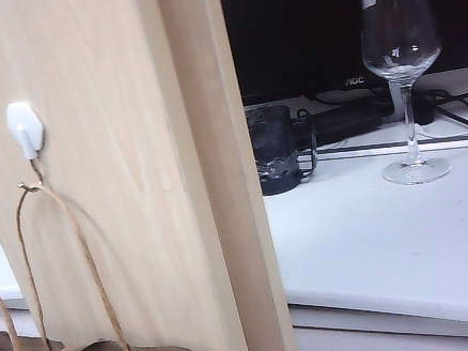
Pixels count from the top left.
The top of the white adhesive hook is 282 millimetres above the table.
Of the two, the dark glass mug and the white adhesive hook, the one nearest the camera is the white adhesive hook.
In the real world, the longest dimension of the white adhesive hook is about 32 millimetres.
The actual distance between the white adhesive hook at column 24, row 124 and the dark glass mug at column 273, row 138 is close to 380 millimetres.
